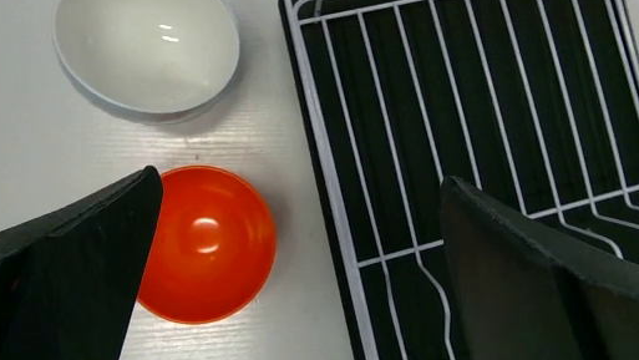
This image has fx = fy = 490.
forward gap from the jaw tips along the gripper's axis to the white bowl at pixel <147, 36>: 0.206m.
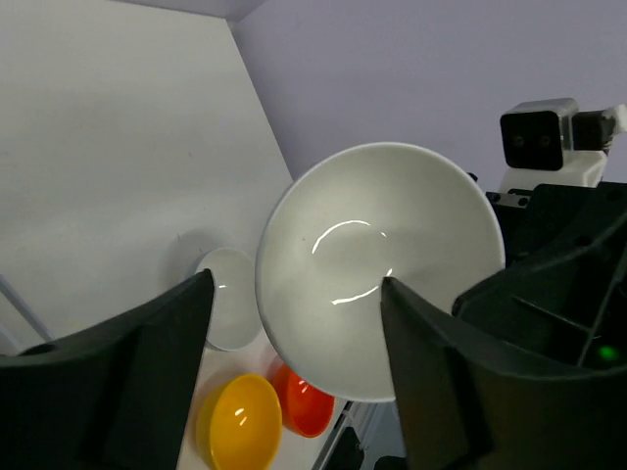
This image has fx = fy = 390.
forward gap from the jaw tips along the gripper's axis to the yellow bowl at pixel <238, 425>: 0.034m.
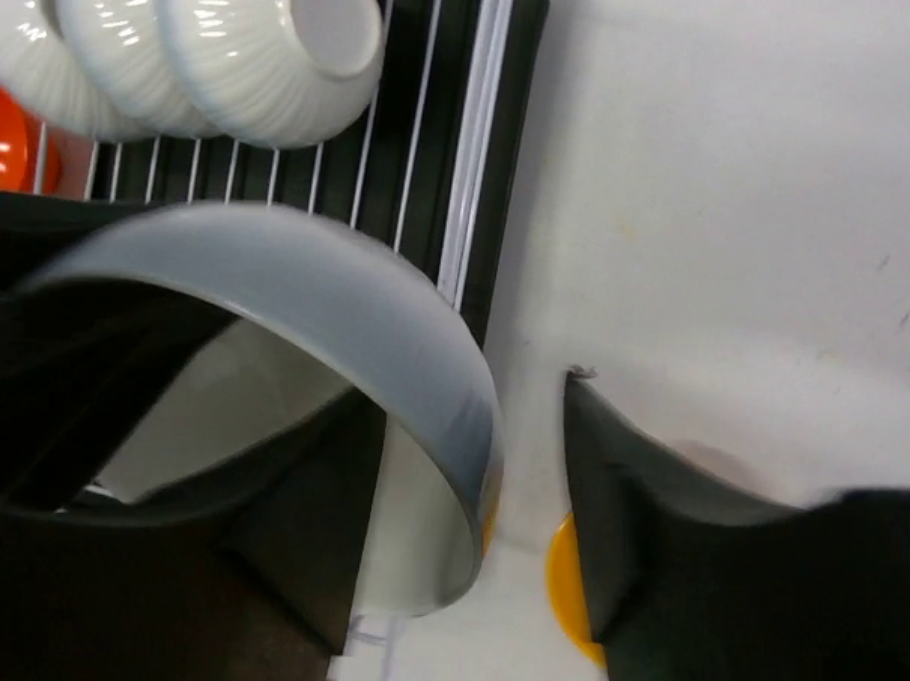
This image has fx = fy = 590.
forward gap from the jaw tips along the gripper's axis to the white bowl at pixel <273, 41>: 0.188m.
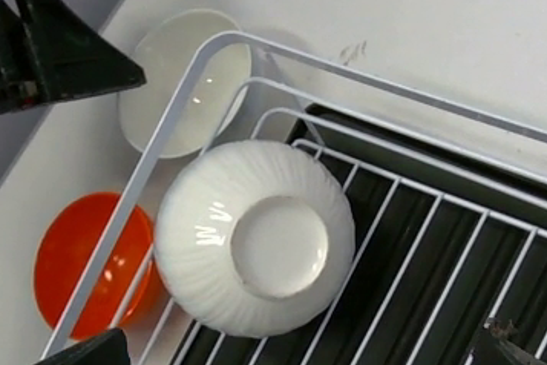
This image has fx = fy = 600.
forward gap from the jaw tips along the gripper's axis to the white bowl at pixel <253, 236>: 0.128m.
